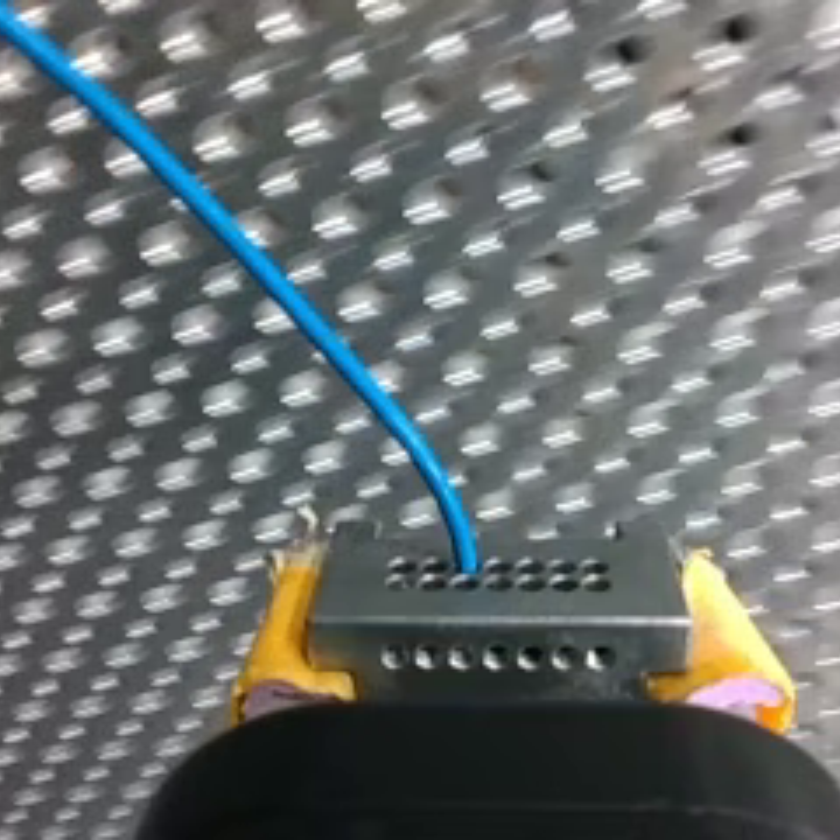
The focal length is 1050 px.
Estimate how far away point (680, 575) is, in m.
0.122
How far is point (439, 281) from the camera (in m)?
0.232
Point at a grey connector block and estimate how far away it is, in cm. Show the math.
Pixel: (551, 628)
Endpoints: (313, 611), (688, 615)
Size in pixels = sqrt((688 - 313)^2 + (615 - 611)^2) = 375 px
Real size: about 4.1 cm
Distance = focal length * real size / size in pixels = 1050 * 4.1 / 375 = 11.5 cm
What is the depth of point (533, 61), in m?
0.202
